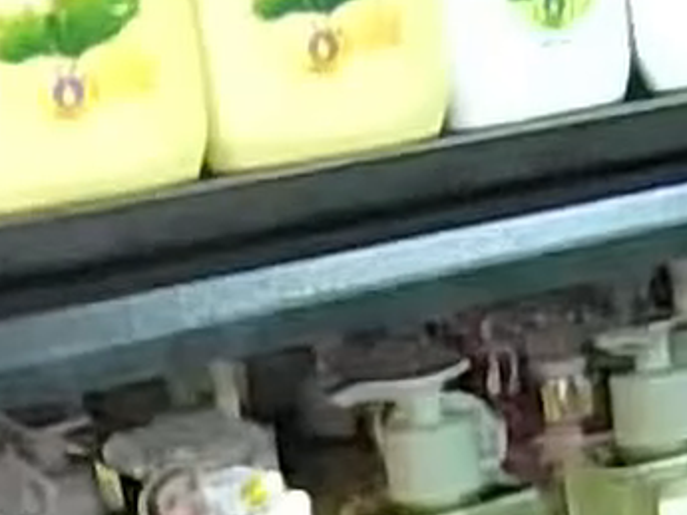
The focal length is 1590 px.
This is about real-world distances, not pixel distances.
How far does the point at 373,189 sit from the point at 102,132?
0.09 meters

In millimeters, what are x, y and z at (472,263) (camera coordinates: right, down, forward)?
(40, 2, 504)

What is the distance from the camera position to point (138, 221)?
0.47 metres

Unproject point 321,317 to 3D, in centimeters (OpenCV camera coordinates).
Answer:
(-0.7, 1.9, 49.5)

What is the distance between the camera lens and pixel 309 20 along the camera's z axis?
52.5cm

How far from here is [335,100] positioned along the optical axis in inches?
21.00

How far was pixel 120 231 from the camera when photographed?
46.6 cm

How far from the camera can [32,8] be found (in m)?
0.48

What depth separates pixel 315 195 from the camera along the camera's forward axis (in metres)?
0.49

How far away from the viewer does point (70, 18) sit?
490 mm

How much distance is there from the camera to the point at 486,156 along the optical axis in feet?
1.70

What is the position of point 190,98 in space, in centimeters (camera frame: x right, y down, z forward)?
(-4.9, -5.1, 51.2)

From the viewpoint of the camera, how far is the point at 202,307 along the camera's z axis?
48.6cm
